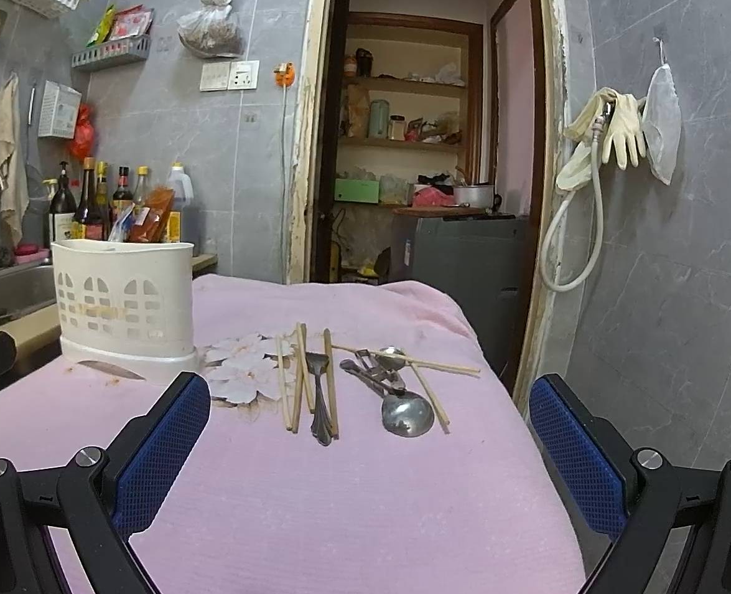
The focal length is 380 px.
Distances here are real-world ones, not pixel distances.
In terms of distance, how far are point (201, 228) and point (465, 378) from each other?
2.835 feet

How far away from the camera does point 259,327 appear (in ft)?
1.645

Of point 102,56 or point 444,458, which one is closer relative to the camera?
point 444,458

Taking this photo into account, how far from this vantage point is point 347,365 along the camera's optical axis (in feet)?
1.362

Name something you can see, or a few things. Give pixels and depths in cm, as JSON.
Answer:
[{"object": "chopsticks", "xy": [301, 379], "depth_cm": 37.3}, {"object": "doorway", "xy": [419, 130], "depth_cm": 214.2}]

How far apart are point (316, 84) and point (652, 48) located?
0.893 metres

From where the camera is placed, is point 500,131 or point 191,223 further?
point 500,131

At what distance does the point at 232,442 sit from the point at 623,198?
0.989 meters

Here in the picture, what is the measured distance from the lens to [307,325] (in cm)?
52.4

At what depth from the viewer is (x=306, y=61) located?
0.881m

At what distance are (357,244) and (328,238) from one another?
482 mm

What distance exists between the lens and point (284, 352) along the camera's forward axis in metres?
0.434

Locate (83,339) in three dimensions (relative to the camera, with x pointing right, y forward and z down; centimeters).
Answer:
(-29.4, 32.0, 5.1)

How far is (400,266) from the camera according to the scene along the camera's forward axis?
1.558 m

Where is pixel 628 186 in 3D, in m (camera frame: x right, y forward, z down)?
(0.662, 0.766, -0.262)

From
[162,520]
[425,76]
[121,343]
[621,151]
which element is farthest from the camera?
[425,76]

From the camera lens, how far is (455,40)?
1968 mm

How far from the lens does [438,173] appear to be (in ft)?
7.304
